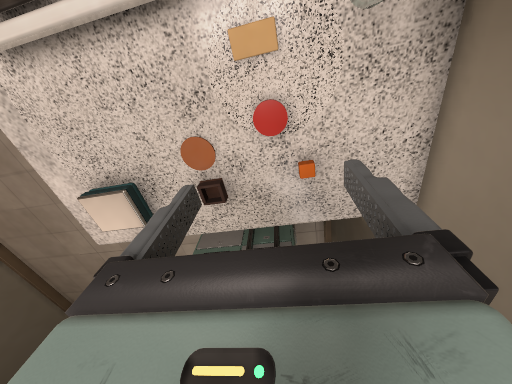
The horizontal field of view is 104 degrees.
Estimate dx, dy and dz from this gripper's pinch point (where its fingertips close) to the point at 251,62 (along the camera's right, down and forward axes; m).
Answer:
(-0.015, -0.197, 0.162)

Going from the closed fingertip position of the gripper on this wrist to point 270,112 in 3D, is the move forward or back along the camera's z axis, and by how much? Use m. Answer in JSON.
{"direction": "forward", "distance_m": 0.187}

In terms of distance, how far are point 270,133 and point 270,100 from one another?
54 millimetres

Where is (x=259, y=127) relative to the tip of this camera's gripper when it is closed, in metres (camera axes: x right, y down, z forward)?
(-0.002, -0.108, 0.202)

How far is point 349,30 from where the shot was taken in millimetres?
286

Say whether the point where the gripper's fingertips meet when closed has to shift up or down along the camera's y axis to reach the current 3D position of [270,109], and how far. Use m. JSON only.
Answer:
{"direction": "up", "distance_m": 0.133}

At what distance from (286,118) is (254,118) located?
5.5 cm

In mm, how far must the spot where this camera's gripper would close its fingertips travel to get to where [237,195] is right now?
299

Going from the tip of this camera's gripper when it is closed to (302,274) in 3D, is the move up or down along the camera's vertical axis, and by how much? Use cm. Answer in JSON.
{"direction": "down", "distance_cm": 2.8}

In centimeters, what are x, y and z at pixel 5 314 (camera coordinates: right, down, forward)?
(-249.9, 122.2, 200.5)

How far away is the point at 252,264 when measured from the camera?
62 millimetres

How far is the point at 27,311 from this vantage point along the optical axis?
2.165 metres

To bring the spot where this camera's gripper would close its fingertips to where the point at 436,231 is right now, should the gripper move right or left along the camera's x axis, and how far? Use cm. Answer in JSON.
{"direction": "right", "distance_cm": 5.6}

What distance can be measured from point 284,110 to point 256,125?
5.4 cm

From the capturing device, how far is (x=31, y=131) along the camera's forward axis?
1.324 feet

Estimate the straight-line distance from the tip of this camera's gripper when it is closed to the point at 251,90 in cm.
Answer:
24.6

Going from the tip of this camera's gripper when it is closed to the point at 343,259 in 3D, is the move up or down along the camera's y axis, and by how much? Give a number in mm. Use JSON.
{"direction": "down", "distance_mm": 25}

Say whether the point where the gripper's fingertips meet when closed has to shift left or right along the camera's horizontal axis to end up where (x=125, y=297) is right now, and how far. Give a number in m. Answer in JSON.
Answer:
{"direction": "left", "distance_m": 0.048}

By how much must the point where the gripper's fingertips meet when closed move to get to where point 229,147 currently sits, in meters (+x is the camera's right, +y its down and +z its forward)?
(-0.059, -0.081, 0.238)

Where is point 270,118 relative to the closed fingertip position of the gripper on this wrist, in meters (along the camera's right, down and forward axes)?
(0.017, -0.120, 0.192)
